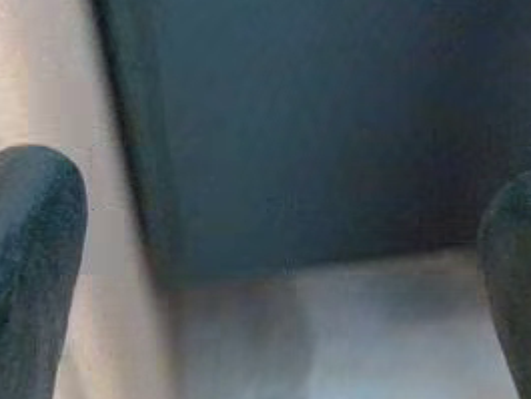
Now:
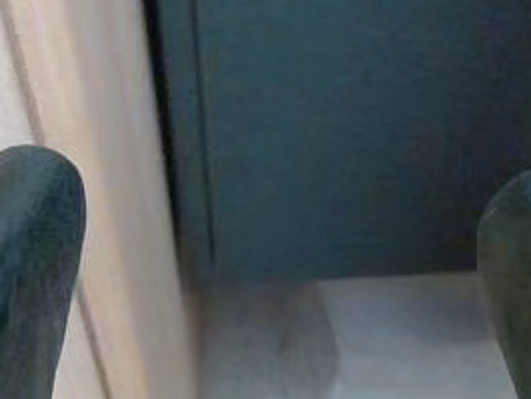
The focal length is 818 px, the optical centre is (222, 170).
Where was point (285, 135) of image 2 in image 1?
[245, 128]
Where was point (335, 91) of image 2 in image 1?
[292, 82]
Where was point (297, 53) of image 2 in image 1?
[252, 46]
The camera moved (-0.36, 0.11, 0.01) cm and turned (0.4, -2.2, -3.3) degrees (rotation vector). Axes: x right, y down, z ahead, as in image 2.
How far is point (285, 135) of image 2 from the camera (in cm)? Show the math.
Match in image 1: (245, 128)
Lens distortion: small
Without the rotation = (245, 128) rotated by (-0.4, 2.2, 3.3) degrees = (279, 136)
Shift in x = 279 − 285 = -6 px, too small to triangulate
Depth ≈ 44.6 cm
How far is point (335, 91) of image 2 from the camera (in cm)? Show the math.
Match in image 1: (292, 82)
Lens distortion: small
Without the rotation = (292, 82) rotated by (-0.4, 2.2, 3.3) degrees = (328, 93)
Shift in x = 328 − 335 = -7 px, too small to triangulate
Depth ≈ 42.6 cm
